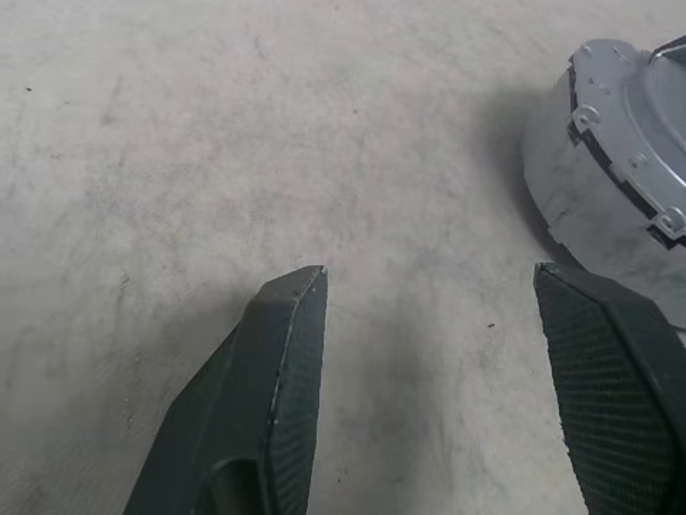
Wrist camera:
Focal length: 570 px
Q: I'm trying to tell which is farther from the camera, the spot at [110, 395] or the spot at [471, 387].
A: The spot at [471, 387].
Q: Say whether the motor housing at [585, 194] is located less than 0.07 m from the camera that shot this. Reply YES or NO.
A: NO.
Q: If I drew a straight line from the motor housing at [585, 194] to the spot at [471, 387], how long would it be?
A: 0.058 m.
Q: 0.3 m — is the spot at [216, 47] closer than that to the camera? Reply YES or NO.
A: YES.
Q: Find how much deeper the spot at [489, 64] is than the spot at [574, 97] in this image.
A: 0.063 m.
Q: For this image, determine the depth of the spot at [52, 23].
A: 0.141 m.
